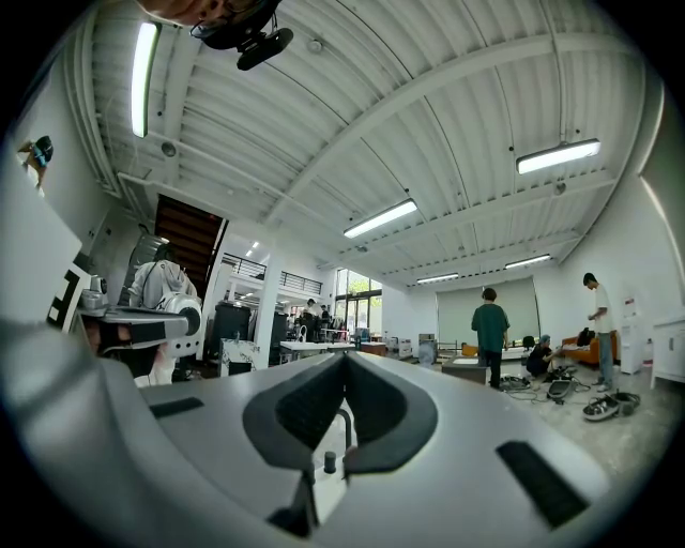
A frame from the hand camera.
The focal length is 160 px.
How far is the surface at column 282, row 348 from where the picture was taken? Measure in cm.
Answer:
273 centimetres
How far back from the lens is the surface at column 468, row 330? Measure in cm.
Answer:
442 centimetres
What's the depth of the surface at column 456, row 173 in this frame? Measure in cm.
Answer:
162 centimetres
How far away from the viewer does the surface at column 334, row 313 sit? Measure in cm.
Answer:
567 centimetres
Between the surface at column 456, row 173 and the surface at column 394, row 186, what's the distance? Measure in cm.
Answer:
83 centimetres
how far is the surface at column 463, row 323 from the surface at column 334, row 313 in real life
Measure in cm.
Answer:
443 centimetres
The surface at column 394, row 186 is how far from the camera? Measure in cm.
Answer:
201 centimetres
